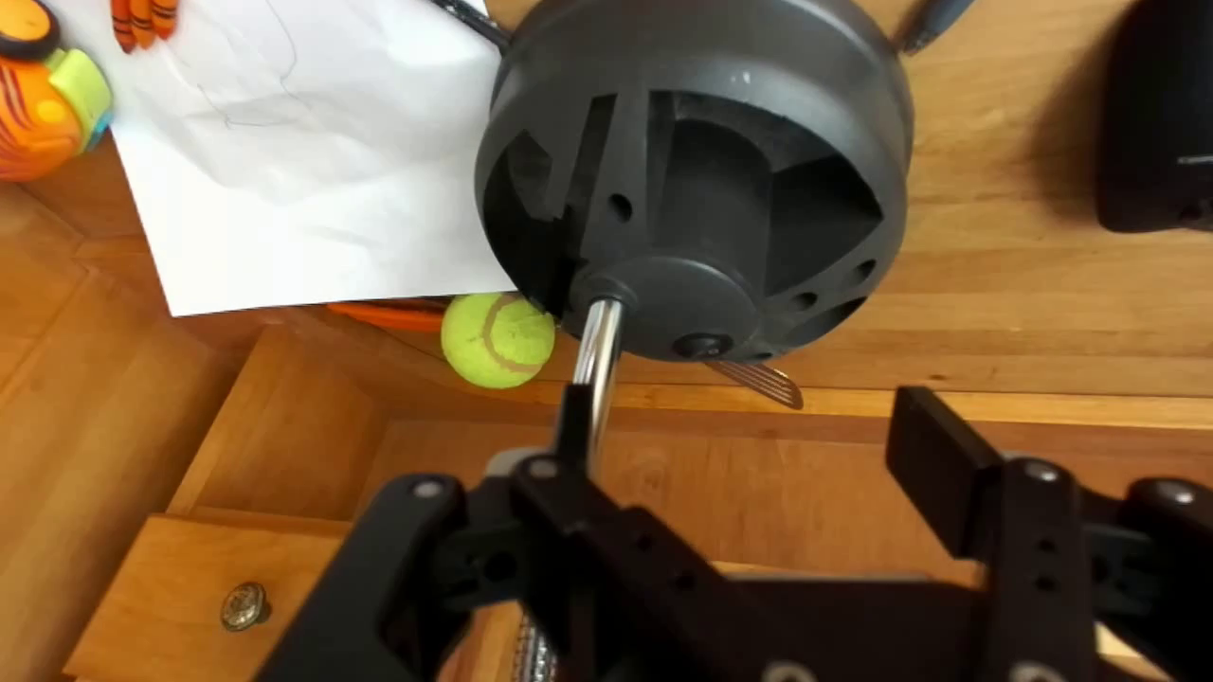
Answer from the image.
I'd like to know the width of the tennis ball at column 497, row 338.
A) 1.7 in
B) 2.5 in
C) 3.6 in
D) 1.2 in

B

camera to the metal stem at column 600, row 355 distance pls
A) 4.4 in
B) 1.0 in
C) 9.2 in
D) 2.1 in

C

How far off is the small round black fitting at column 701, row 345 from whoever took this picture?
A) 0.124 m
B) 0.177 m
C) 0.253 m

C

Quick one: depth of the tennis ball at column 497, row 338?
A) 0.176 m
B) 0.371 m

B

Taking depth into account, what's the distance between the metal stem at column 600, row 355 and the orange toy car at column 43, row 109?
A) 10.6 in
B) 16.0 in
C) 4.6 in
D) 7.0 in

A

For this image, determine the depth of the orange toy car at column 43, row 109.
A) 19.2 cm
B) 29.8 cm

B

